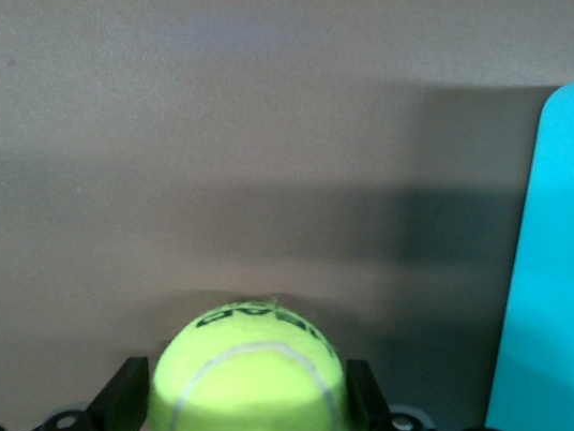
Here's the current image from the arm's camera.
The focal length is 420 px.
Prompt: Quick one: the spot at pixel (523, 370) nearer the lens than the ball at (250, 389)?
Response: No

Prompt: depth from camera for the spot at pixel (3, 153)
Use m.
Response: 0.146 m

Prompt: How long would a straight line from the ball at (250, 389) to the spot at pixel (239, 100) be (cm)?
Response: 9.8 cm

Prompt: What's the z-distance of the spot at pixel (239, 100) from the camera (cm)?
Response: 15.1 cm

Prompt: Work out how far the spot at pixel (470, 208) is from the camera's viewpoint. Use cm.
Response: 16.7 cm

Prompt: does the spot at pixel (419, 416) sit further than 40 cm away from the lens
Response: No

